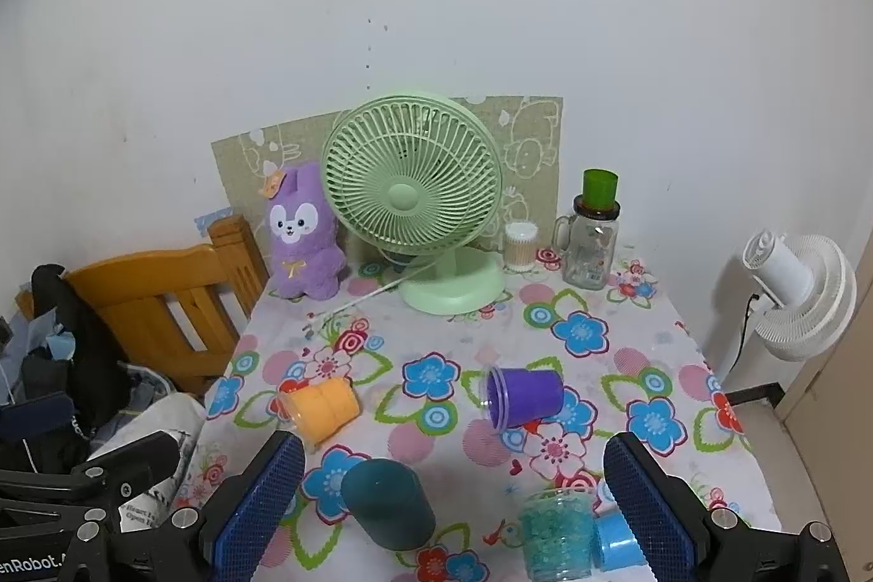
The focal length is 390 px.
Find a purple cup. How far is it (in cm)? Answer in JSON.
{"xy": [524, 398], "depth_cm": 39.5}
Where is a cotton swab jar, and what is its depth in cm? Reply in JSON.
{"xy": [521, 246], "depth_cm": 62.7}
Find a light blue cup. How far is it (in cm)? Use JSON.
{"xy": [614, 541], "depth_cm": 27.6}
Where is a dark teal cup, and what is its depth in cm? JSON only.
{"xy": [388, 503], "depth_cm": 26.9}
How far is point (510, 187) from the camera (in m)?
0.640
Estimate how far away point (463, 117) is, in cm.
37.0
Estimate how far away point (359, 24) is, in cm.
43.8
